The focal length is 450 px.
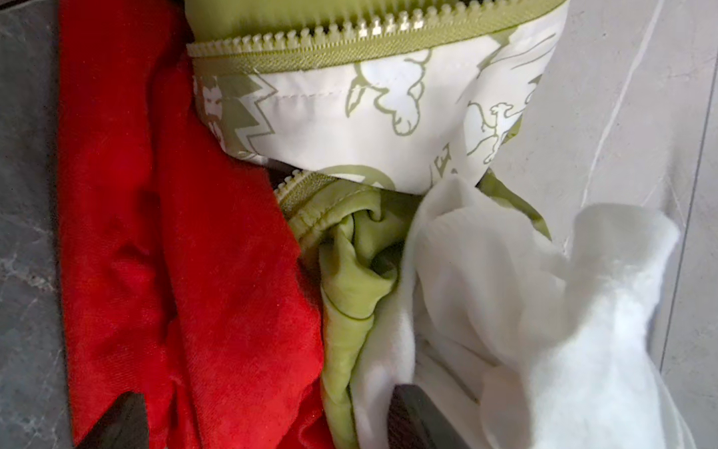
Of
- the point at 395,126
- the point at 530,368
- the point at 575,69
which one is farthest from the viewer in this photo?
the point at 575,69

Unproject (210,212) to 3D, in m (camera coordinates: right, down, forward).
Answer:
(-0.046, -0.003, 0.130)

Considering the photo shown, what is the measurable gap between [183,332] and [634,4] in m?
0.38

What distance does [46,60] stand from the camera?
4.24 inches

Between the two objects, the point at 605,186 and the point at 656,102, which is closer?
the point at 656,102

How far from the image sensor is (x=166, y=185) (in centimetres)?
12.7

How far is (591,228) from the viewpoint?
112 millimetres

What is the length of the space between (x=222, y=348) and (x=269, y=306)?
1.8cm

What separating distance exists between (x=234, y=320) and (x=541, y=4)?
116 mm

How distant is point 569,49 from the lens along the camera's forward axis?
38.2 centimetres

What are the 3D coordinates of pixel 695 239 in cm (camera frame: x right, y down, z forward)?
(27.8, 0.7, 45.3)

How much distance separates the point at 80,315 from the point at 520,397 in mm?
111

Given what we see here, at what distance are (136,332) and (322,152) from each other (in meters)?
0.08

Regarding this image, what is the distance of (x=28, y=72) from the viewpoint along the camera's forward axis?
0.10m

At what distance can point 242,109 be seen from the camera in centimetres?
12.0

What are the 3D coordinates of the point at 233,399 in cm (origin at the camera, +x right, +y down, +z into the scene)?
(-3.9, 4.9, 13.8)

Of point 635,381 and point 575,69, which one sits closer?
point 635,381

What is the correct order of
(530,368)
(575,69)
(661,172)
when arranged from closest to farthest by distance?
(530,368), (575,69), (661,172)

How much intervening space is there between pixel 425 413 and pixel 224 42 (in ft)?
0.31

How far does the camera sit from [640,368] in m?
0.11

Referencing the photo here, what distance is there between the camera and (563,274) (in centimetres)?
11.0

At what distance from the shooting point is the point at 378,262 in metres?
0.15

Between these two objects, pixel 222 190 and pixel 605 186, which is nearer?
pixel 222 190
